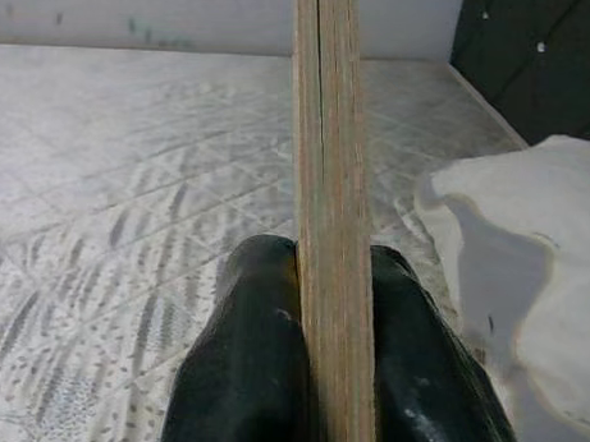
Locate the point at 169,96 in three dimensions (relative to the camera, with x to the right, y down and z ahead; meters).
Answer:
(-0.262, -0.259, 1.083)

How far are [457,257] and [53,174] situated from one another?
0.60m

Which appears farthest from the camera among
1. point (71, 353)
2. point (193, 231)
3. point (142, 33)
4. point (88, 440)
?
point (142, 33)

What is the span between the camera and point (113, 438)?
1.432ft

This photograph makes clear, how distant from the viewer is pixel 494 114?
109.5 cm

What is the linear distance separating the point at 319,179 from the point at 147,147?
2.830ft

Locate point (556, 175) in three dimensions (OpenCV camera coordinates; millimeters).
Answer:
(281, -49, 569)

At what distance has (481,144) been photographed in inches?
38.51

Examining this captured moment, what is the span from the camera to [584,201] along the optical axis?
51.7 cm

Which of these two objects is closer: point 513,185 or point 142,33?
point 513,185

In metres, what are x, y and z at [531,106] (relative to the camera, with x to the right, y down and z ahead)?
(0.437, -0.211, 0.978)

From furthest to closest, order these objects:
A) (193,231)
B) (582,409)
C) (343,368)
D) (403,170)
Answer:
1. (403,170)
2. (193,231)
3. (582,409)
4. (343,368)

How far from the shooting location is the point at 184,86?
1.13m

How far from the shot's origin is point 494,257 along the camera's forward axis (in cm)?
53.5

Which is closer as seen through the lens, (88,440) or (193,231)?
(88,440)

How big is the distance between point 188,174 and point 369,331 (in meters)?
0.78

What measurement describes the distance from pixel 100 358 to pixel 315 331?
49.9cm

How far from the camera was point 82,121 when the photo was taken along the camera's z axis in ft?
3.12

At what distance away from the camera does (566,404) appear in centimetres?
39.3

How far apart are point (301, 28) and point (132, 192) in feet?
2.38

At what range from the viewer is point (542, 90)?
0.95 metres

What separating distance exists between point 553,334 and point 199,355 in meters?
0.43

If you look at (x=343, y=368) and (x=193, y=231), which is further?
(x=193, y=231)
